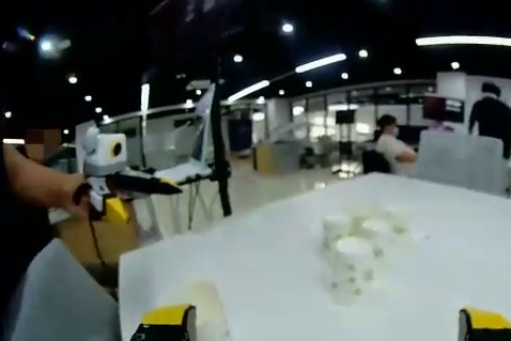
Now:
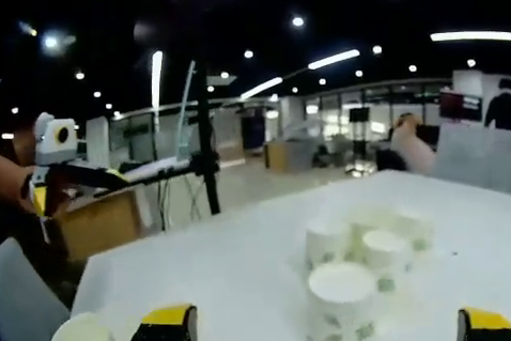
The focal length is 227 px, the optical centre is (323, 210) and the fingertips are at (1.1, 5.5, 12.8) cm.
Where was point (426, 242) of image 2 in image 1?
[409, 239]
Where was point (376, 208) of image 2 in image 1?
[365, 209]
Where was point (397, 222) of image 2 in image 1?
[383, 222]
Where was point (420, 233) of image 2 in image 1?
[404, 231]
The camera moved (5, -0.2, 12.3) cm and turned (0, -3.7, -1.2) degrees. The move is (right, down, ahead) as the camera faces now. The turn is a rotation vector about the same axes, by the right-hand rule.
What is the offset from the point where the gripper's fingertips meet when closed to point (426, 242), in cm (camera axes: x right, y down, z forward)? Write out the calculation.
Same point in image 1: (409, 239)
Lens distortion: small
With the camera's turn undone = (409, 239) rotated by (0, 3.7, 1.2) degrees = (426, 242)
Disparity in x = 426 - 426 = 0 px, too small to triangulate
Estimated depth ≈ 27.7 cm
Right of the camera ≈ 13.5 cm
Down from the camera ≈ 4.2 cm
From the fingertips = (right, down, depth) - fingertips = (13.5, 4.2, 27.7) - (1.1, 5.5, 12.8) = (12.4, -1.3, 14.9) cm
Between the fingers? no
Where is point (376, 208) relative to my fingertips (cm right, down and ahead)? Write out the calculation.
Same point in image 1: (365, 209)
Lens distortion: too large to triangulate
Estimated depth ≈ 31.4 cm
Right of the camera ≈ 7.5 cm
Down from the camera ≈ -0.2 cm
From the fingertips = (right, down, depth) - fingertips = (7.5, -0.2, 31.4) - (1.1, 5.5, 12.8) = (6.4, -5.7, 18.6) cm
Between the fingers? no
